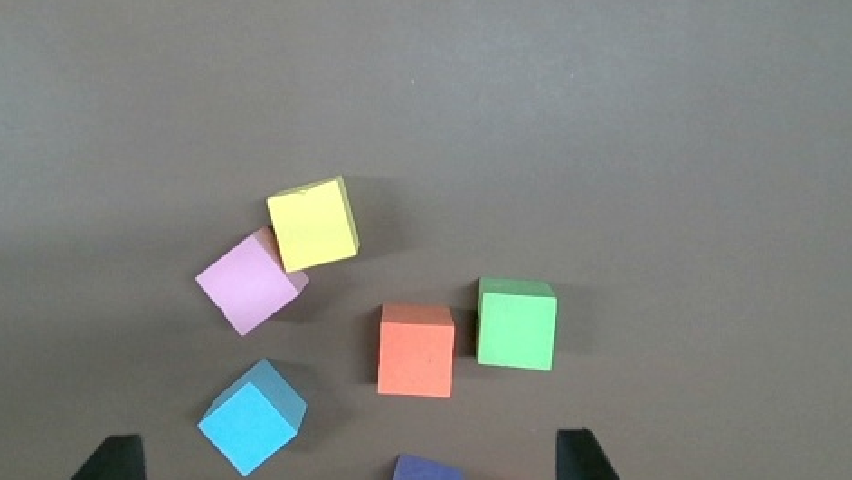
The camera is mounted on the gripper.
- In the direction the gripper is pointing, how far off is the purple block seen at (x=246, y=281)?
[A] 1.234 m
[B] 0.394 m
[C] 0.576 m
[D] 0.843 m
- [B] 0.394 m
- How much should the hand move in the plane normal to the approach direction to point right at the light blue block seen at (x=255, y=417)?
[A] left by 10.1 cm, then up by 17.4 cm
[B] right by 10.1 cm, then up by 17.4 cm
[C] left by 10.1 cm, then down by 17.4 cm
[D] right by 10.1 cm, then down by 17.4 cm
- [C] left by 10.1 cm, then down by 17.4 cm
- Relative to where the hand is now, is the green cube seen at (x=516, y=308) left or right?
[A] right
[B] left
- [A] right
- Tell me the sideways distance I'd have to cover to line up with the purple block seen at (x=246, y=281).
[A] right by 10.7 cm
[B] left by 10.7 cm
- [B] left by 10.7 cm
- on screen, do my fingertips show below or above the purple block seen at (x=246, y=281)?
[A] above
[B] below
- [B] below
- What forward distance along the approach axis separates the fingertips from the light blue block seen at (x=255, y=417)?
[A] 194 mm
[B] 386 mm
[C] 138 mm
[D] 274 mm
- [B] 386 mm
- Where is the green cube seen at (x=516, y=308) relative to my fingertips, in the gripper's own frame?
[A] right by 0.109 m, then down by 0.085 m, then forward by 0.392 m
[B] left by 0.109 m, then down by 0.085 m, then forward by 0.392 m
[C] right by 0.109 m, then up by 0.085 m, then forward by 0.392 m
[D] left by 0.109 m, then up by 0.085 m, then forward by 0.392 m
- [A] right by 0.109 m, then down by 0.085 m, then forward by 0.392 m
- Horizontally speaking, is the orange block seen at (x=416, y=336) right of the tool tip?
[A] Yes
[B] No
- [A] Yes
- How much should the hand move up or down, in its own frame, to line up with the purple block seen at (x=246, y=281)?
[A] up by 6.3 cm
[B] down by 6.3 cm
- [B] down by 6.3 cm
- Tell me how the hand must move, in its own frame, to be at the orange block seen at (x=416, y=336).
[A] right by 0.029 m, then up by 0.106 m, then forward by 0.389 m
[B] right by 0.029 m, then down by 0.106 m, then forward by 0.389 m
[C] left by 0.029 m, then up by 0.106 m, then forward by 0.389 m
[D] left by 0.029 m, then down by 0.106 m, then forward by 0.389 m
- [B] right by 0.029 m, then down by 0.106 m, then forward by 0.389 m
